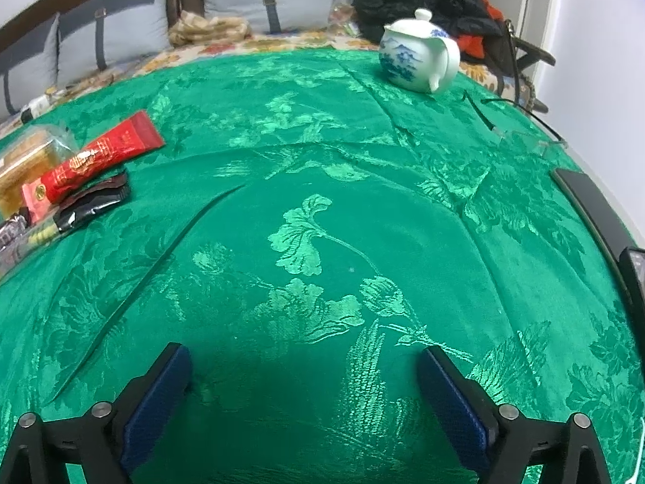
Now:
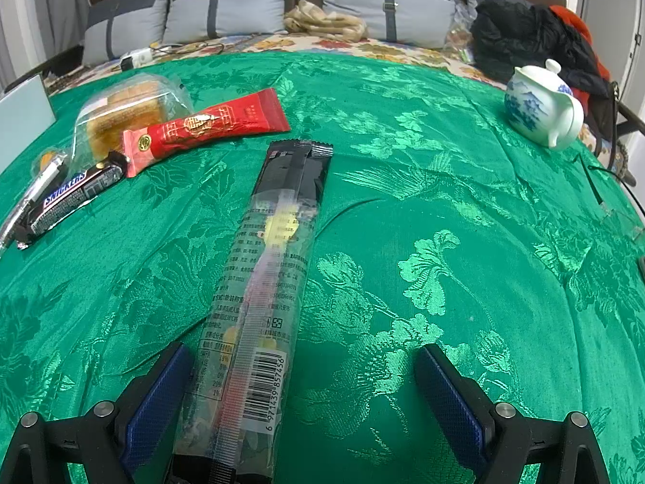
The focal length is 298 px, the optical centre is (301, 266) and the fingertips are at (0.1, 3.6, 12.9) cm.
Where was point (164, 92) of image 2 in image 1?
[49, 140]
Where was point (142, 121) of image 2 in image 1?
[36, 172]
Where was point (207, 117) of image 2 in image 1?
[88, 153]
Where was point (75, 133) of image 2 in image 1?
out of view
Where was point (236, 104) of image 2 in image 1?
[112, 134]
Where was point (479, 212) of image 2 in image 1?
[350, 169]
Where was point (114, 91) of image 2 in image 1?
[10, 149]
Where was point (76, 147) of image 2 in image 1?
out of view
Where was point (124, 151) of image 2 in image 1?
[26, 204]
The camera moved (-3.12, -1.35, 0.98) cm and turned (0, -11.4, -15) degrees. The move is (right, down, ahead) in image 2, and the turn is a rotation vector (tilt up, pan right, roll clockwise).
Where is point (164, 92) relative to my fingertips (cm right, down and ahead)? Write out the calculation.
In image 1: (49, 140)
Lens distortion: too large to triangulate
Depth by eye ≈ 19.7 cm
Right of the camera ≈ -11.3 cm
Down from the camera ≈ -14.4 cm
Offset = (right, down, depth) − fingertips = (-11.3, -14.4, 19.7) − (0.1, 3.6, 12.9) = (-11.4, -18.0, 6.8) cm
Is that point where the fingertips would close? no
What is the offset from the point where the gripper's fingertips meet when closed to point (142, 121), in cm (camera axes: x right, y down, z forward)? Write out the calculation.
In image 1: (36, 172)
Lens distortion: too large to triangulate
Depth by eye ≈ 19.6 cm
Right of the camera ≈ -12.9 cm
Down from the camera ≈ -11.8 cm
Offset = (right, down, depth) − fingertips = (-12.9, -11.8, 19.6) − (0.1, 3.6, 12.9) = (-13.0, -15.4, 6.7) cm
Is that point where the fingertips would close? no
